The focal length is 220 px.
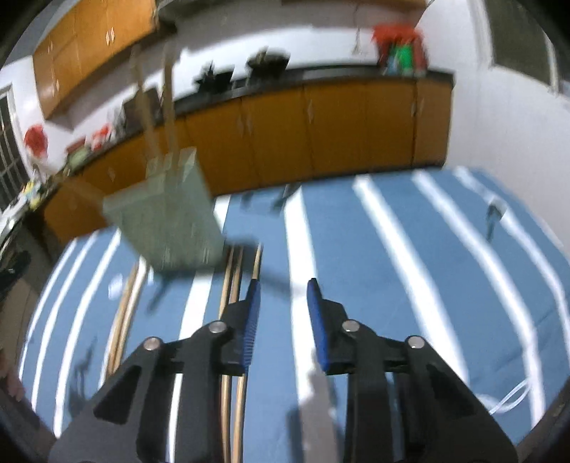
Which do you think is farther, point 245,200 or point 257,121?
point 257,121

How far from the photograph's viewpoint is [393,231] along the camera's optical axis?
0.289 metres

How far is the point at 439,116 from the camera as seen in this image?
1176 millimetres

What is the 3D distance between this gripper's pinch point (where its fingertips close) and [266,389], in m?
0.119

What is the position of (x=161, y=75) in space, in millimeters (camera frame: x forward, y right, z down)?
(1342, -1089, -1393)

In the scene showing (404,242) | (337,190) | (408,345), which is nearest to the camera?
(408,345)

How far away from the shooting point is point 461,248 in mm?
236

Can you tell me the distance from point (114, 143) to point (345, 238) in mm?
1756

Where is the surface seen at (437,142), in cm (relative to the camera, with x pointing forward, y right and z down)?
(132.4, 123.2, -71.5)

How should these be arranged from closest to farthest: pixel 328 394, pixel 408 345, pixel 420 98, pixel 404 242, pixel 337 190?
pixel 408 345
pixel 328 394
pixel 404 242
pixel 337 190
pixel 420 98

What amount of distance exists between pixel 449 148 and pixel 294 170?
133.8 cm

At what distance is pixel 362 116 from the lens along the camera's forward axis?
1234mm

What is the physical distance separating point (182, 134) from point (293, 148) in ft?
2.491

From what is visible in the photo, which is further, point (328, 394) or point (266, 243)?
point (266, 243)

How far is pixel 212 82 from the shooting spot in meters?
1.184

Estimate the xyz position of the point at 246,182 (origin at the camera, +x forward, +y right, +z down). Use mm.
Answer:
(1539, -269, -357)

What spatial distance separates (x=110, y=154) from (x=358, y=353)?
1.915m

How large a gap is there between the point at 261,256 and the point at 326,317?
216 mm

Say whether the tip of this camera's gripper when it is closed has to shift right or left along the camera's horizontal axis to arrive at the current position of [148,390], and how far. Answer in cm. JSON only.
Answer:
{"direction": "left", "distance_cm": 4.3}

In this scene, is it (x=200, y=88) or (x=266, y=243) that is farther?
(x=200, y=88)

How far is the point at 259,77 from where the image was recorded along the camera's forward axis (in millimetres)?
1263

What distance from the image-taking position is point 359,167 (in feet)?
4.915

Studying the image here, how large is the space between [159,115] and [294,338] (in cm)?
186.6

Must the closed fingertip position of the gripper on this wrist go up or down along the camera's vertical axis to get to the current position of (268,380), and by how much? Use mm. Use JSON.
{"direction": "down", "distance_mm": 105}

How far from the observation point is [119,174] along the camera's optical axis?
1.353 metres

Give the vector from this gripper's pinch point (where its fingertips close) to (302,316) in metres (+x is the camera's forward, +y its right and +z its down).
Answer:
(0.093, 0.020, 0.053)

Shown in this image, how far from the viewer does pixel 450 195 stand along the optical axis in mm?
323
